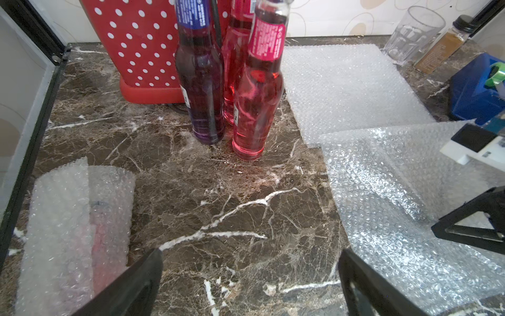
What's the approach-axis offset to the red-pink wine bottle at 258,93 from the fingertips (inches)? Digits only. 5
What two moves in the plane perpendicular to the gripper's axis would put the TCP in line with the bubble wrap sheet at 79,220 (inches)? 7 to the left, 2 down
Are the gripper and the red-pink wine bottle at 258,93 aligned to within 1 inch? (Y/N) N.
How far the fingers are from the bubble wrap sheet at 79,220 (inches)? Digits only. 8
